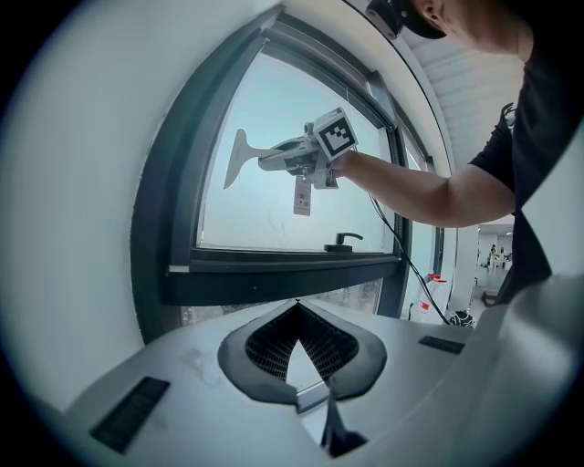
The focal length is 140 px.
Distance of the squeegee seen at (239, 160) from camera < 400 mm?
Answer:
Yes
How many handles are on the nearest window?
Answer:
One handle
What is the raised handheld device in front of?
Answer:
A window
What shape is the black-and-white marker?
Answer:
The marker is square.
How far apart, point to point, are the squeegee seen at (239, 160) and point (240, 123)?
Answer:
approx 144 mm
